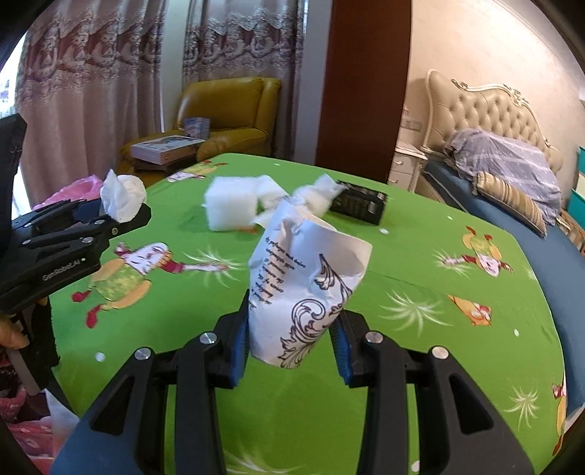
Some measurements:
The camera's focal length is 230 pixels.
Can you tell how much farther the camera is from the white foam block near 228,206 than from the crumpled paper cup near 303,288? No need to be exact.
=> 173 mm
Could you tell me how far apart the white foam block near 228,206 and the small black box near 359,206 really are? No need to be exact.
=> 182 mm
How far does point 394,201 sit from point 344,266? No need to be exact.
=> 359 mm
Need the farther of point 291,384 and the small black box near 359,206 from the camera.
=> the small black box near 359,206
